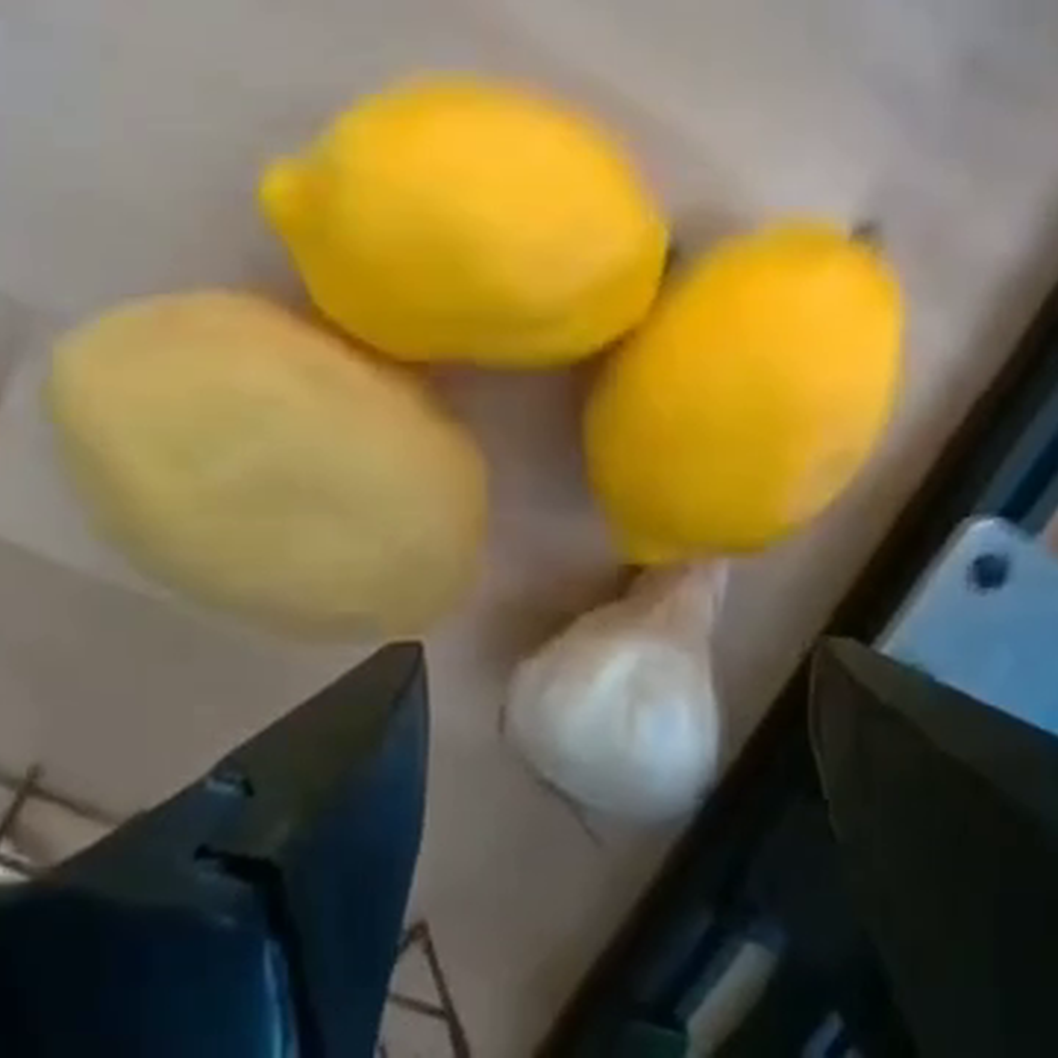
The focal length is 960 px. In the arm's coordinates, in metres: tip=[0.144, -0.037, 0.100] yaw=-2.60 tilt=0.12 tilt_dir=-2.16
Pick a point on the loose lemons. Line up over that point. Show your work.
Loose lemons: at (462, 218)
Where the gripper would land: (526, 472)
Offset right in the picture ≈ -0.014 m
Offset up in the picture ≈ 0.052 m
Picture right, in the arm's axes = (cos(yaw), sin(yaw)) = (cos(-2.60), sin(-2.60)) = (-0.857, -0.516)
Picture up, in the arm's axes = (-sin(yaw), cos(yaw)) = (0.516, -0.857)
Move = offset right * picture right + offset up * picture up = -0.014 * (-0.857, -0.516) + 0.052 * (0.516, -0.857) = (0.039, -0.037) m
New position = tip + move = (0.144, -0.037) + (0.039, -0.037) = (0.183, -0.074) m
Distance to move = sqrt(0.039^2 + (-0.037)^2) = 0.054 m
Already lined up (within 0.02 m)? 0.054 >= 0.02, so no
